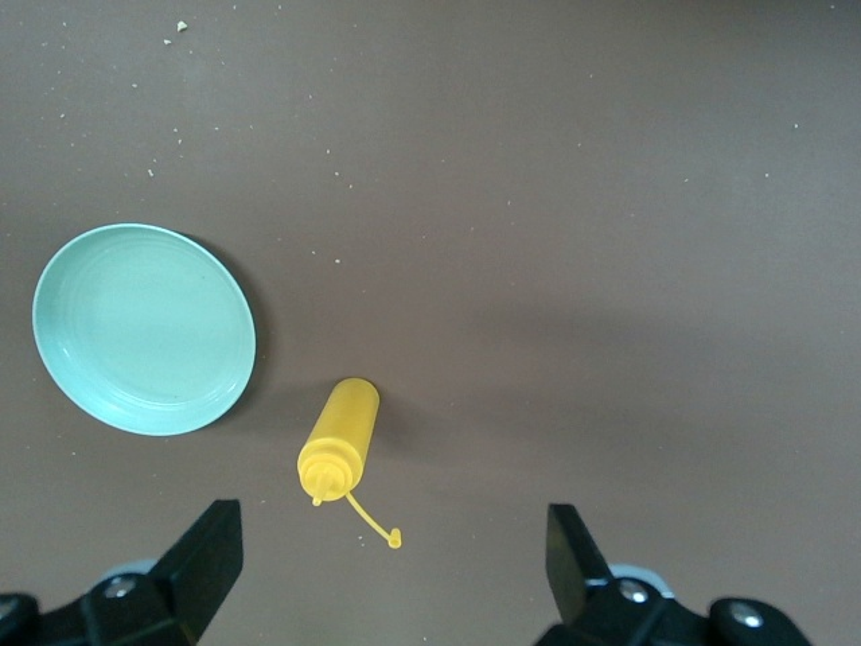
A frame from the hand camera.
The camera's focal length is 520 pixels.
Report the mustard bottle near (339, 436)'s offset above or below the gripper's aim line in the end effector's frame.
Go 0.047 meters down.
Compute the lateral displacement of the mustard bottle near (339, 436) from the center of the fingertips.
Just about 0.057 meters left.
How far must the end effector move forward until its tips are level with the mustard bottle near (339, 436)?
Looks like 0.216 meters.
